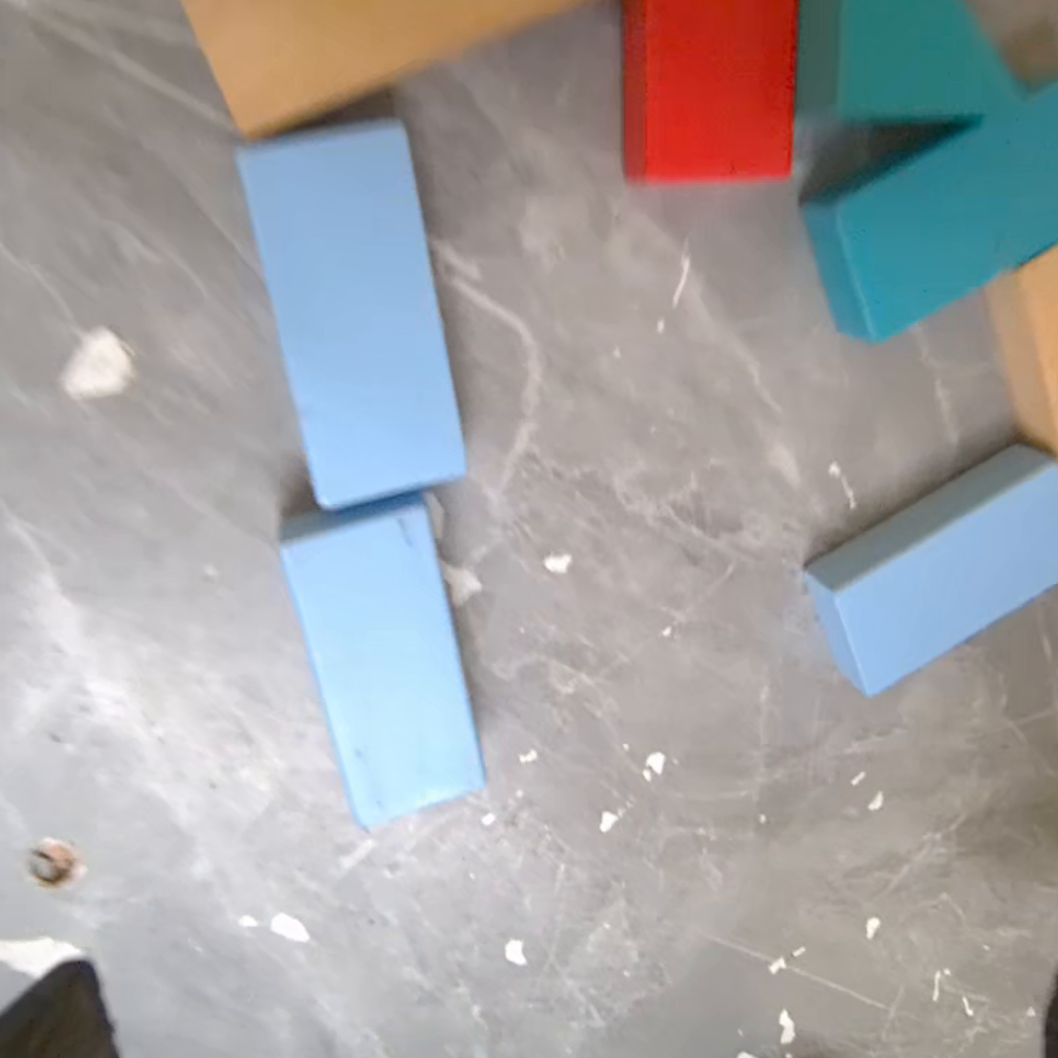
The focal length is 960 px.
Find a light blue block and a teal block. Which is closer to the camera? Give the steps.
Light blue block: pixel (330, 179), depth ≈ 16.2 cm
Teal block: pixel (968, 209), depth ≈ 19.4 cm
Compare the depths: 16.2 < 19.4
Answer: light blue block
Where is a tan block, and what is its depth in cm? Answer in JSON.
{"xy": [330, 7], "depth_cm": 15.6}
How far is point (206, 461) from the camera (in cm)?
18.3
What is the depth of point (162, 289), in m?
0.17
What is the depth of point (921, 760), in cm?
24.9
